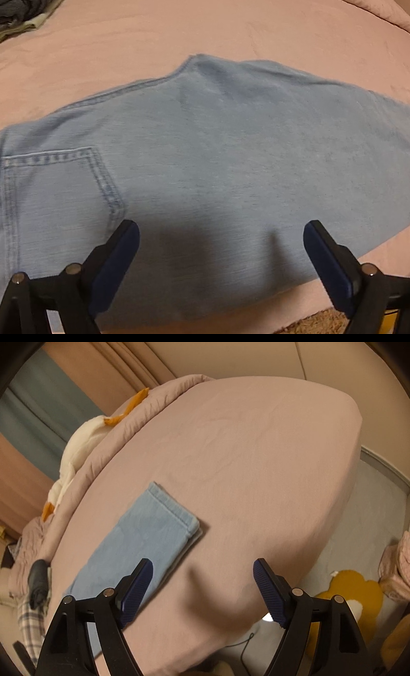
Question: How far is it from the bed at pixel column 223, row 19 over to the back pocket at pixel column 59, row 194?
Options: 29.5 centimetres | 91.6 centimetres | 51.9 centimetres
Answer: 29.5 centimetres

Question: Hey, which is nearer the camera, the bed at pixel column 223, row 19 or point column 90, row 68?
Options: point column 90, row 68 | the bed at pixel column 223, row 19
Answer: point column 90, row 68

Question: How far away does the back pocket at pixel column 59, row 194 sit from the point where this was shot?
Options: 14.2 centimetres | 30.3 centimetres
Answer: 14.2 centimetres

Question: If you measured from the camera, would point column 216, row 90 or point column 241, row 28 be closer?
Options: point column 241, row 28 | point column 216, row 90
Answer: point column 216, row 90

